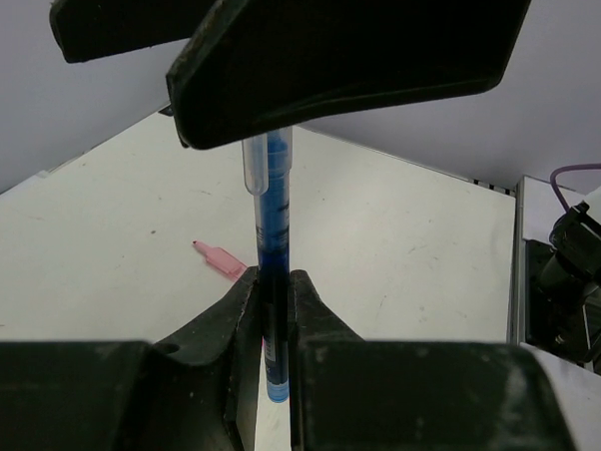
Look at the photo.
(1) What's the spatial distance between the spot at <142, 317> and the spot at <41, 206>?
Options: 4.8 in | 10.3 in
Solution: 10.3 in
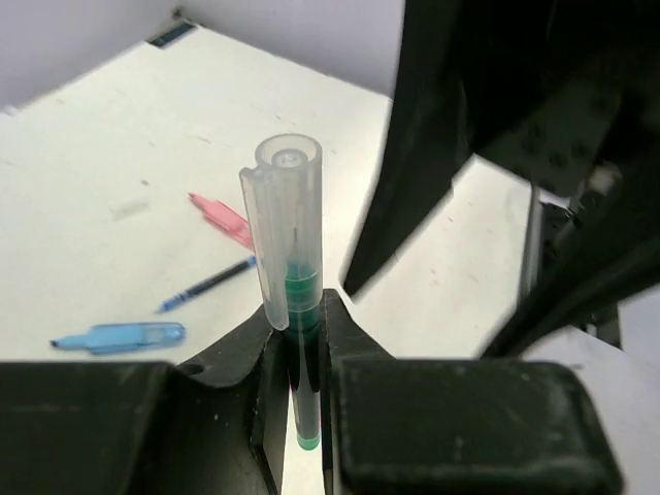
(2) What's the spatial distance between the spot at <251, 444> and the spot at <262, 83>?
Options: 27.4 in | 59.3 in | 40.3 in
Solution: 27.4 in
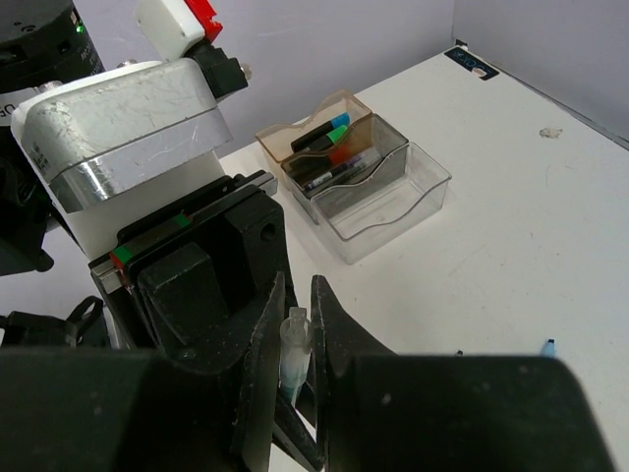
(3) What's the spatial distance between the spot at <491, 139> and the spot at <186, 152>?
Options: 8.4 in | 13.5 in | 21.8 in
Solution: 21.8 in
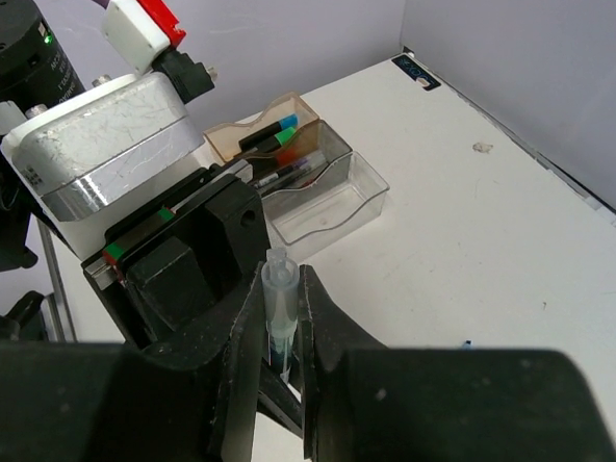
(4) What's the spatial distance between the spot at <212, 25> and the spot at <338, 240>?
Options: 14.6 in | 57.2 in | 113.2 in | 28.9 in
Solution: 14.6 in
